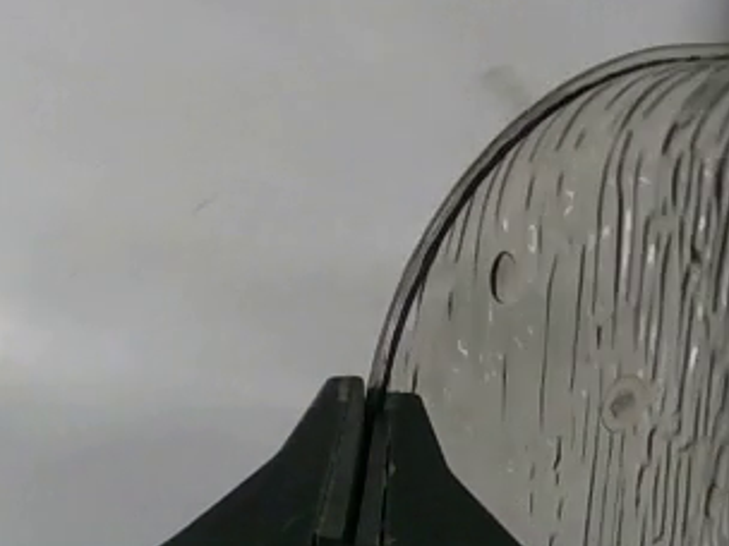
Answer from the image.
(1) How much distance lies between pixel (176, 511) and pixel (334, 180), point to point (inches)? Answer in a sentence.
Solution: The distance of pixel (176, 511) from pixel (334, 180) is about 5.4in.
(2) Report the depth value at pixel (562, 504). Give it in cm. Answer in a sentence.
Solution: Looking through the camera, pixel (562, 504) is about 18.2cm away.
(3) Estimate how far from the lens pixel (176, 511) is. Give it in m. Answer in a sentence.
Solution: Measured from the camera, pixel (176, 511) is 0.329m away.
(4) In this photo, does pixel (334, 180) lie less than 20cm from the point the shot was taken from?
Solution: no
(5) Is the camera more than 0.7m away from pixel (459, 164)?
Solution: no
